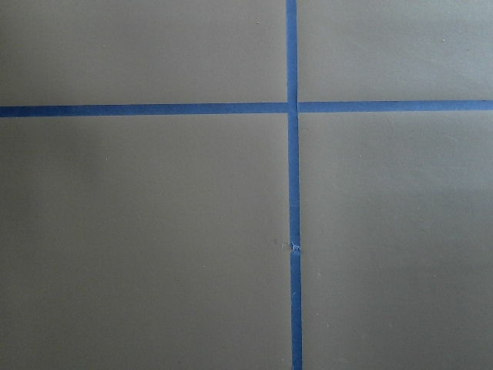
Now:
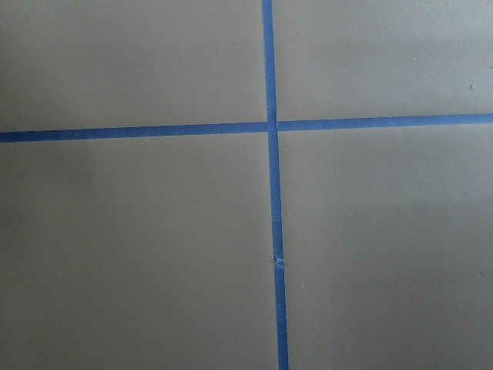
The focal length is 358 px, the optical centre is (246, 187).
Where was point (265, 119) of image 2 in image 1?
[285, 100]
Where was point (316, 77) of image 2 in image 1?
[341, 56]
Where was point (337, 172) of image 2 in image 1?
[358, 157]
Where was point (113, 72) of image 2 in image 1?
[127, 45]
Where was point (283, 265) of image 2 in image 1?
[300, 252]
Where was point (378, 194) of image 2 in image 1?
[401, 181]
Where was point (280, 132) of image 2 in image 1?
[300, 114]
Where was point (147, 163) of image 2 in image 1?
[161, 142]
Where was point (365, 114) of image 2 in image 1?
[390, 97]
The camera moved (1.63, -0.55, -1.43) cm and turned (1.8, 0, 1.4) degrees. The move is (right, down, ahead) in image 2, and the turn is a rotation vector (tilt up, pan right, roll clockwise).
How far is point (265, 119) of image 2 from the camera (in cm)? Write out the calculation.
Match in image 1: (285, 100)
Lens distortion: small
Corrected for the turn = (285, 100) rotated by (-1.8, 0, -1.4) degrees = (283, 111)
Shift in x = 283 - 265 = 18 px
Pixels from centre = 283 - 246 = 37 px
Depth = (focal length · move right - pixels from centre · move ahead) / shift = (358 · 1.63 - 37 · (-1.43)) / 18 = (583.54 - (-52.91)) / 18 = 636.45 / 18 = 35.4 cm
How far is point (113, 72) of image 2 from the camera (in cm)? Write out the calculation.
Match in image 1: (127, 45)
Lens distortion: small
Corrected for the turn = (127, 45) rotated by (-1.8, 0, -1.4) degrees = (125, 61)
Shift in x = 125 - 113 = 12 px
Pixels from centre = 125 - 246 = -121 px
Depth = (focal length · move right - pixels from centre · move ahead) / shift = (358 · 1.63 - (-121) · (-1.43)) / 12 = (583.54 - 173.03) / 12 = 410.51 / 12 = 34.2 cm
